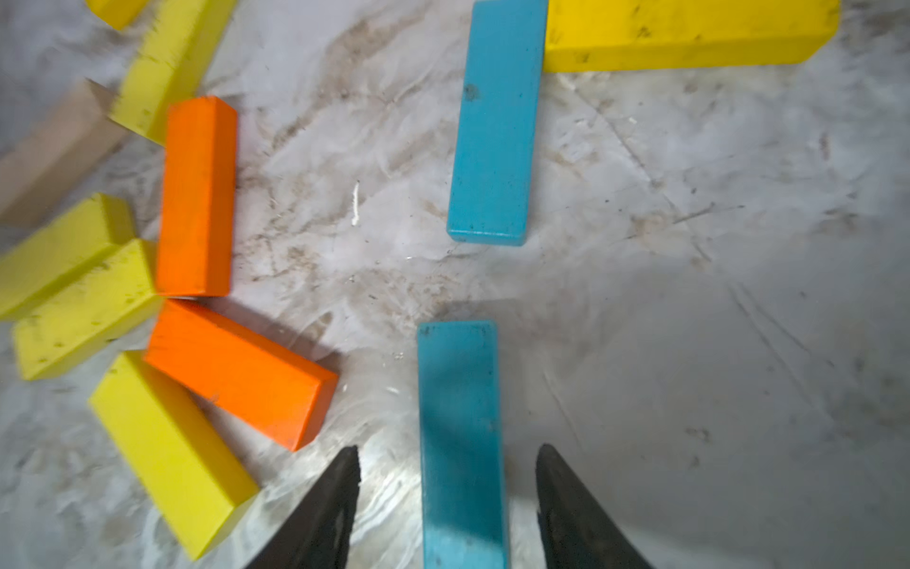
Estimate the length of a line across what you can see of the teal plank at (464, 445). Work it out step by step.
Actual span ≈ 2.9 cm
Endpoints: (420, 447), (501, 444)
Apparent span = √((501 - 420)² + (447 - 444)²) = 81 px
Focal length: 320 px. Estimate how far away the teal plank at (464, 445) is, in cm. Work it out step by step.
Depth = focal length · actual span / apparent span = 320 · 2.9 / 81 = 11.5 cm
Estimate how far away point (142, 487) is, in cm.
15.7
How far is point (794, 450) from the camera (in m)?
0.103
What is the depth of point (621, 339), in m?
0.117
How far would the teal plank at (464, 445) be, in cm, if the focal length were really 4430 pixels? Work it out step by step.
Depth = focal length · actual span / apparent span = 4430 · 2.9 / 81 = 158.6 cm
